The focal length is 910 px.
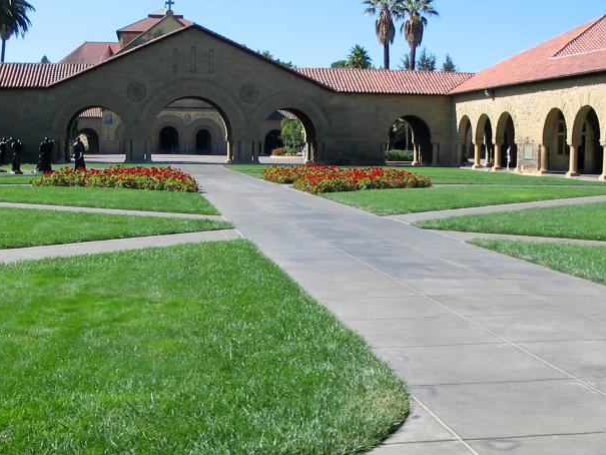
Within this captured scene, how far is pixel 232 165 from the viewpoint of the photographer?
158 feet

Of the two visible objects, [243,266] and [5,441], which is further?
[243,266]

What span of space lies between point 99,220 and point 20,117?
3728 cm

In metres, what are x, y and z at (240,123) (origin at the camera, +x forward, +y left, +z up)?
(52.57, 3.60, 6.00)

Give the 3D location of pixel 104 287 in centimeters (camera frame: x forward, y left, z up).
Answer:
(947, 207, -62)

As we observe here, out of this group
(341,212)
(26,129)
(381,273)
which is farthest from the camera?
(26,129)

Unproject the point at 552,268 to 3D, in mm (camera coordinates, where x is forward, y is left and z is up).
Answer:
(11248, -3106, -505)

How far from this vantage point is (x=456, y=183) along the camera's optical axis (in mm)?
32436

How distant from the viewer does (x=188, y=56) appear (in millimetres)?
51757

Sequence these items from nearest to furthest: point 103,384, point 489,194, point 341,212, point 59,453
point 59,453
point 103,384
point 341,212
point 489,194

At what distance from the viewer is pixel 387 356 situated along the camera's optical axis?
6603 mm

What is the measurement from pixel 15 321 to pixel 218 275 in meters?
2.81

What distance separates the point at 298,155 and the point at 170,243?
210 feet

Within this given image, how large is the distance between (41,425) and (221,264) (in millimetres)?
6042

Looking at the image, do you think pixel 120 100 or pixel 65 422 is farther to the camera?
pixel 120 100

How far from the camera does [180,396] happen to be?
218 inches

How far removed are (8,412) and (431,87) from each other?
2021 inches

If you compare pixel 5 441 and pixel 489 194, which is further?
pixel 489 194

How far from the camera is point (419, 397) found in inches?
218

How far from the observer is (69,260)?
37.5 ft

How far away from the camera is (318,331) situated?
286 inches

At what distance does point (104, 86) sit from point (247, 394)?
1893 inches

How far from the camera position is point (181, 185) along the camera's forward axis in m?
26.0
